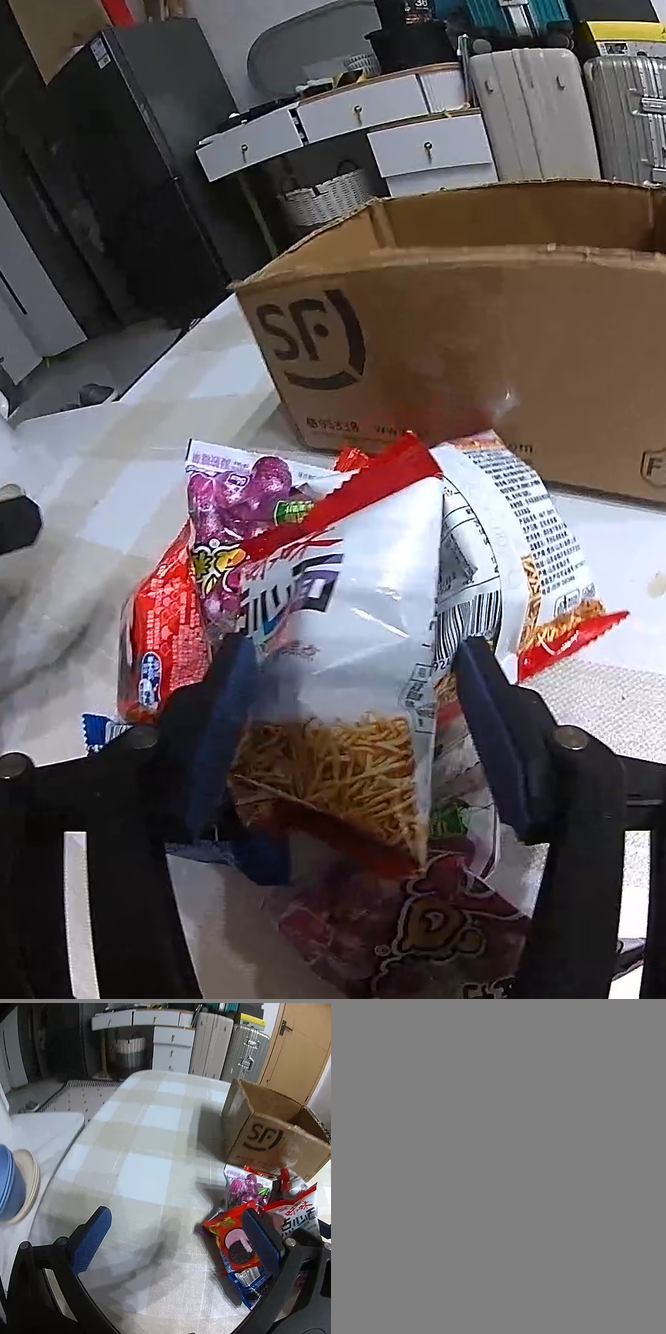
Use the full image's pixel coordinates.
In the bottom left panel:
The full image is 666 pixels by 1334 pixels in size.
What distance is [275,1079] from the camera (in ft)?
4.532

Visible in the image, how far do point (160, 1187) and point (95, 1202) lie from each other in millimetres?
96

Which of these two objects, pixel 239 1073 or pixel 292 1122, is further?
pixel 239 1073

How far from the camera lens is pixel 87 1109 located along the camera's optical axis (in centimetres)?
106.2

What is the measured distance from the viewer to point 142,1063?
1.290 m

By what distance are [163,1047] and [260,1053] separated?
0.853 m

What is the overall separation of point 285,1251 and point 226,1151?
0.705 ft

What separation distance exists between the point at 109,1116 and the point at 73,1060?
1.644 m

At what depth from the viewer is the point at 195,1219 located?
0.634ft

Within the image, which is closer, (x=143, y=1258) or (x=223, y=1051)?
(x=143, y=1258)

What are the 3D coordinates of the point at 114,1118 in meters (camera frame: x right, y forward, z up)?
(-0.106, 0.301, 0.103)

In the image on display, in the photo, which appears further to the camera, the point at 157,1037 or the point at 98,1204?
the point at 157,1037

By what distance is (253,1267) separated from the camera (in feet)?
0.428

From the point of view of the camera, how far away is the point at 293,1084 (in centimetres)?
132.0

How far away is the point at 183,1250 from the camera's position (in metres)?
0.169

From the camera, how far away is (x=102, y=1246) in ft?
0.539

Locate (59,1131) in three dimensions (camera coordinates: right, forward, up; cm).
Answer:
(-33.0, 39.1, 11.0)
